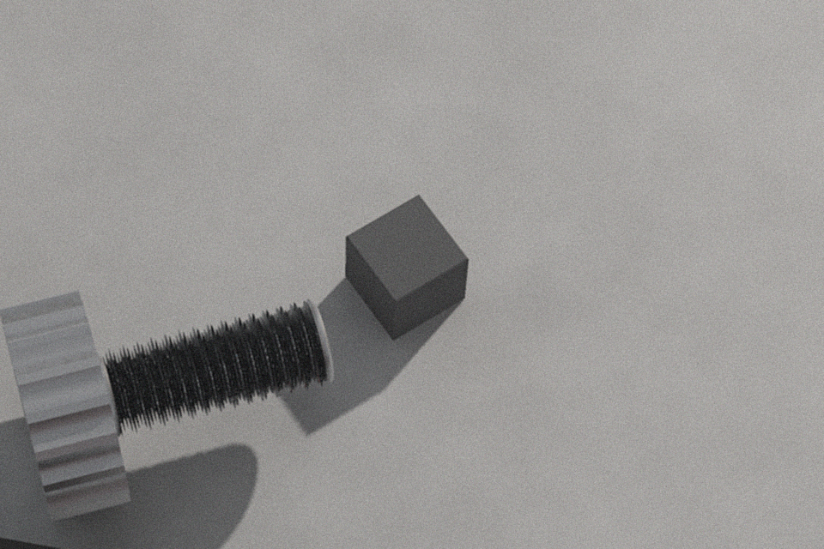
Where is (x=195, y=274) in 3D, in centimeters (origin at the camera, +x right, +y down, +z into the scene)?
(-5.0, 0.0, 63.2)

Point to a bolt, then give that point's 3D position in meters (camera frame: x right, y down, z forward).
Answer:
(103, 395), at (-0.064, 0.025, 0.567)

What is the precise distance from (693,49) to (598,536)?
131 mm

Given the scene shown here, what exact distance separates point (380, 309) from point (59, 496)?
0.09m

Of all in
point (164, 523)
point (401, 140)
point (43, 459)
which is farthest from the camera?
point (401, 140)

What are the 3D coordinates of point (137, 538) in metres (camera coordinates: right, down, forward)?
(-0.061, 0.058, 0.601)

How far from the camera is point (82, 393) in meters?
0.57

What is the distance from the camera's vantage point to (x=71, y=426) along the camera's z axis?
56.8 cm

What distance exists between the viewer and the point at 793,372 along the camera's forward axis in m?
0.62

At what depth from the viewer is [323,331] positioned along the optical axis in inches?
23.19

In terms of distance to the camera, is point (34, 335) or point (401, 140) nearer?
point (34, 335)

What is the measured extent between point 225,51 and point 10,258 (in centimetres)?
7.5

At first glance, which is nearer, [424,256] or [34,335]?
[34,335]

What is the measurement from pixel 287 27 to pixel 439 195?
0.194ft

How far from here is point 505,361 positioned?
62.4 centimetres

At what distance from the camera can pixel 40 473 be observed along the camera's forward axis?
0.57 m

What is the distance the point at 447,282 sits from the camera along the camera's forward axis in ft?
2.02

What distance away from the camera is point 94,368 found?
56.8 cm
